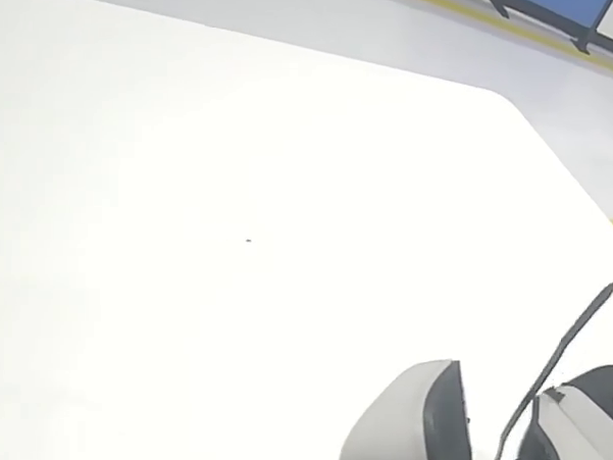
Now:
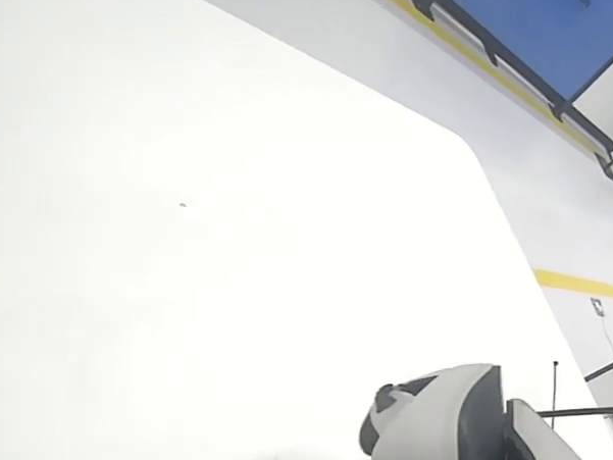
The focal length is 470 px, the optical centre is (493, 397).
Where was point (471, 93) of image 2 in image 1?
[491, 53]
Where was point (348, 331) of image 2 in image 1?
[432, 335]
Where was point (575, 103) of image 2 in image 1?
[600, 28]
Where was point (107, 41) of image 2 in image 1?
[121, 98]
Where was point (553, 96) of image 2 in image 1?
[574, 29]
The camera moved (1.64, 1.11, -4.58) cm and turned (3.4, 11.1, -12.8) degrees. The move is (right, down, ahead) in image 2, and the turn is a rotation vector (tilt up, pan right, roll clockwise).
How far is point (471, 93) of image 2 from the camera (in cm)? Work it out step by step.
In image 1: (491, 53)
Lens distortion: small
Corrected for the turn = (491, 53) rotated by (-3.4, -11.1, 12.8) degrees = (473, 90)
Parallax in y = 90 - 93 = -3 px, too small to triangulate
Depth by eye ~ 220.6 cm
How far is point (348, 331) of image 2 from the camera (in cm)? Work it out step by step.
In image 1: (432, 335)
Lens distortion: small
Corrected for the turn = (432, 335) rotated by (-3.4, -11.1, 12.8) degrees = (350, 338)
Parallax in y = 338 - 331 = 7 px, too small to triangulate
Depth by eye ~ 35.8 cm
